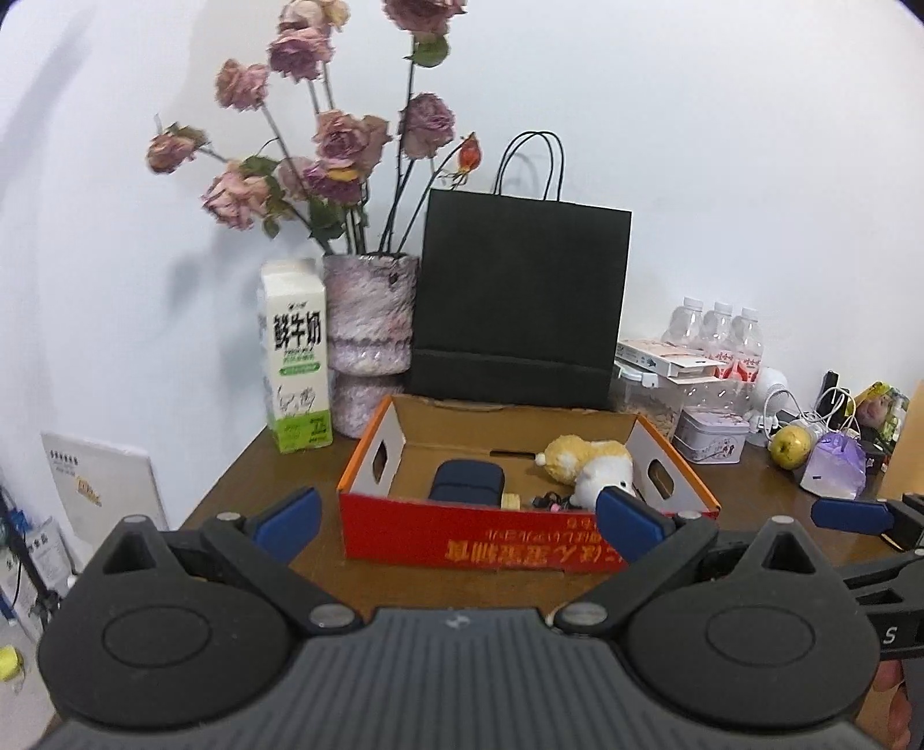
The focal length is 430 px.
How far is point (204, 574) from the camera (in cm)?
8.0
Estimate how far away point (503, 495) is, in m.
0.440
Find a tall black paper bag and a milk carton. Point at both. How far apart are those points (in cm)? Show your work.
Tall black paper bag: pixel (521, 282), depth: about 50.8 cm
Milk carton: pixel (293, 313), depth: about 46.4 cm
Difference in the image plane: about 26.7 cm
Depth difference = 50.8 - 46.4 = 4.4 cm
Total distance = sqrt(difference in the image plane^2 + depth difference^2) = sqrt(26.7^2 + 4.4^2) = 27.1 cm
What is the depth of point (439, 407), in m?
0.534
